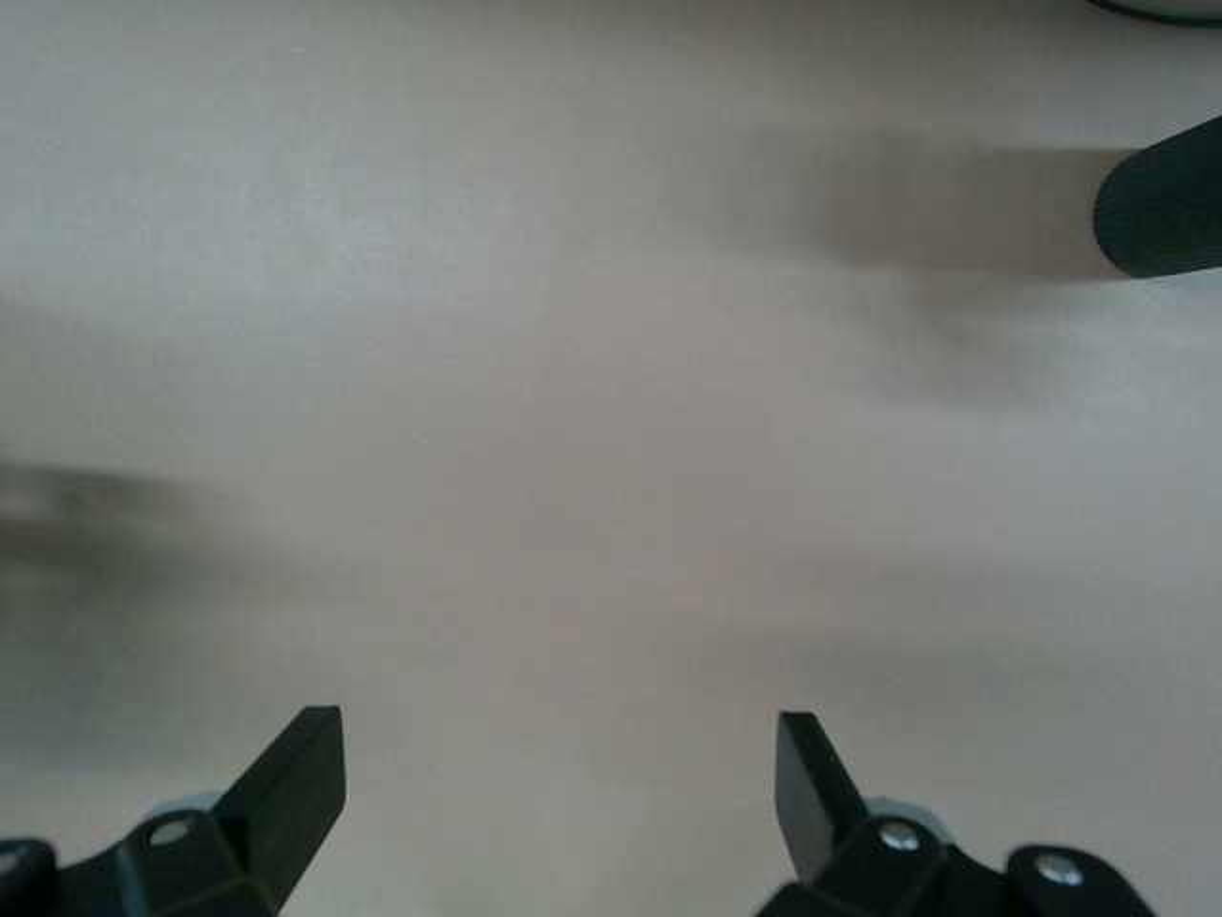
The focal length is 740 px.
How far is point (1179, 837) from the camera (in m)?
0.62
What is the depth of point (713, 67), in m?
0.54
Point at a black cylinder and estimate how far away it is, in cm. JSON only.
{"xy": [1159, 199], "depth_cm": 46.9}
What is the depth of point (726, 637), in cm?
60.4
